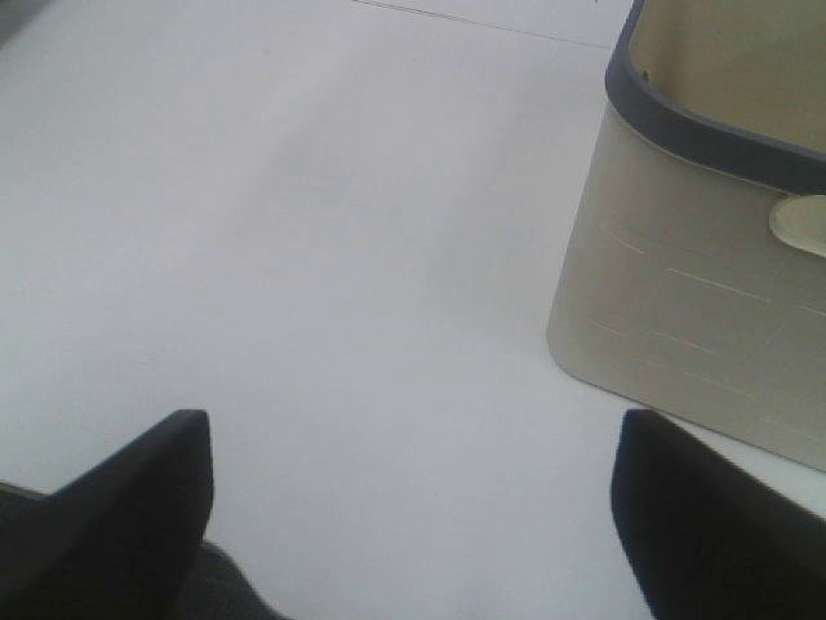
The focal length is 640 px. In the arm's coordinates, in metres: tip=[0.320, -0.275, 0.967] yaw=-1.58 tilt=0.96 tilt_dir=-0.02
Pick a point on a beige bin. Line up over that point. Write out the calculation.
Beige bin: at (697, 297)
Where the gripper would land: below the image
Gap right in the image ≈ 0.147 m
Gap up in the image ≈ 0.131 m
Image right, in the arm's axes = (cos(yaw), sin(yaw)) = (cos(-1.58), sin(-1.58)) = (-0.009, -1.000)
Image up, in the arm's axes = (-sin(yaw), cos(yaw)) = (1.000, -0.009)
Move = gap right · image right + gap up · image up = 0.147 · (-0.009, -1.000) + 0.131 · (1.000, -0.009) = (0.130, -0.148) m
Target = tip + move = (0.320, -0.275) + (0.130, -0.148) = (0.450, -0.423) m
Distance to move = √(0.130² + (-0.148)²) = 0.197 m
Already lined up (within 0.02 m)? 0.197 ≥ 0.02, so no
